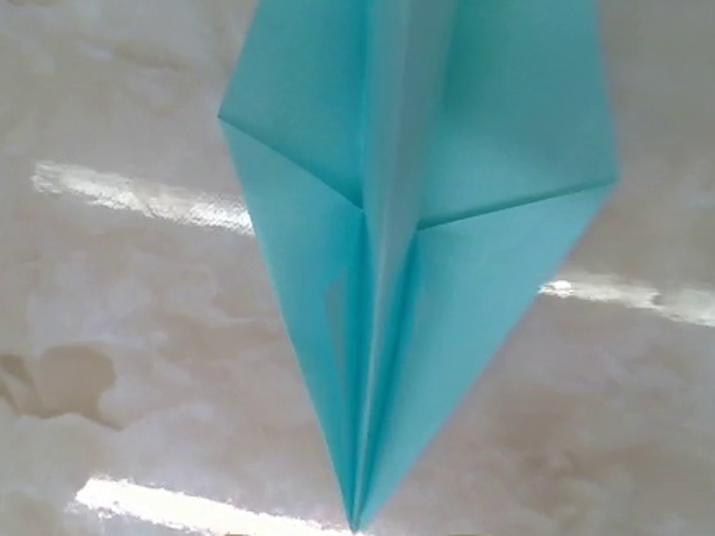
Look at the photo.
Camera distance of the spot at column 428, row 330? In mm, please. Around 194 millimeters.
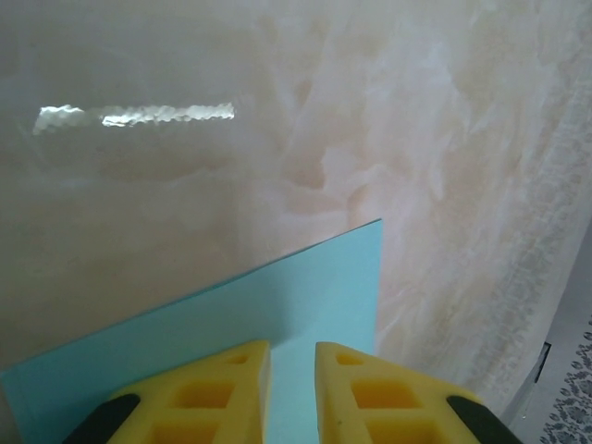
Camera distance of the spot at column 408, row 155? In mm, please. Around 111 millimeters.
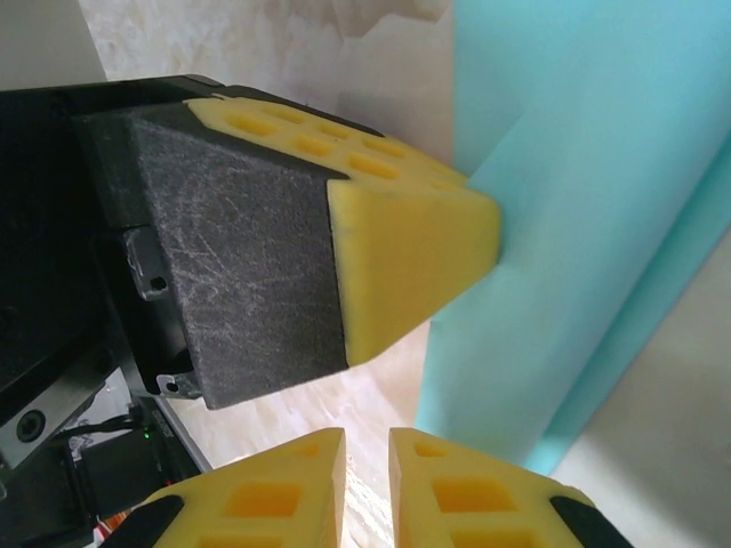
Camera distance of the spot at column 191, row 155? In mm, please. Around 65 millimeters.
